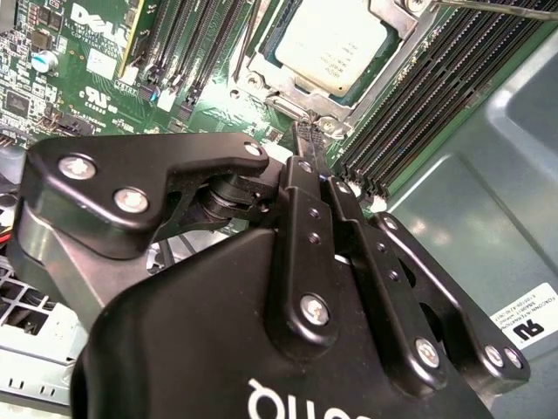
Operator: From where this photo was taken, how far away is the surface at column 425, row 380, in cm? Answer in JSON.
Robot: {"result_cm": 7}
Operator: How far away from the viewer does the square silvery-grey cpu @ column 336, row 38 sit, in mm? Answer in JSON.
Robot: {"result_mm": 161}
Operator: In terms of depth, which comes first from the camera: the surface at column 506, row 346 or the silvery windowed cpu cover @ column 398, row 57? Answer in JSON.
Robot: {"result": "surface at column 506, row 346"}
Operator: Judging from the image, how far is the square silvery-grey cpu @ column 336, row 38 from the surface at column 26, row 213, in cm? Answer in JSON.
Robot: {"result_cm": 14}
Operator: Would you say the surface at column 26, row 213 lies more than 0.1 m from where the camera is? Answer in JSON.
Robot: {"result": false}
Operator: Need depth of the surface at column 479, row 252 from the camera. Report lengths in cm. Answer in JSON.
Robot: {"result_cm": 15}
